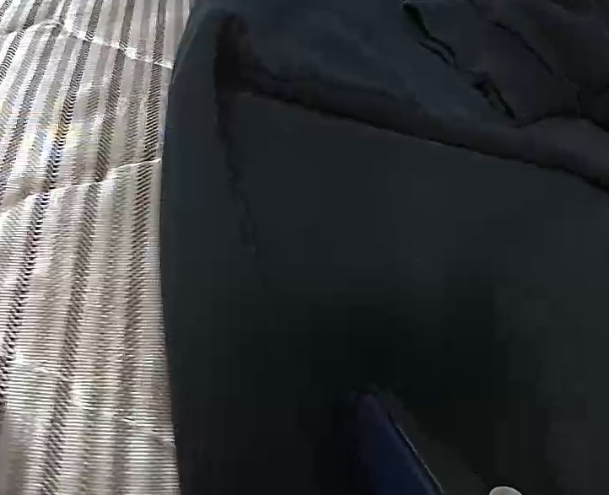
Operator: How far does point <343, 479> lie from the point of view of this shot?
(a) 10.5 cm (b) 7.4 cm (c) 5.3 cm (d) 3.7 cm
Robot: a
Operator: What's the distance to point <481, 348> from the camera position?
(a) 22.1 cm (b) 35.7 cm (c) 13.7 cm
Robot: c
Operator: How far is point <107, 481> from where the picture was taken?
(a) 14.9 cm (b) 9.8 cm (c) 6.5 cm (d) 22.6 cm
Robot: b
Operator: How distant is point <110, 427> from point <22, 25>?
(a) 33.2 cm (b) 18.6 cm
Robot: b
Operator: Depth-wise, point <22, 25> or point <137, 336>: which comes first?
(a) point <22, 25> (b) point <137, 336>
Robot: b
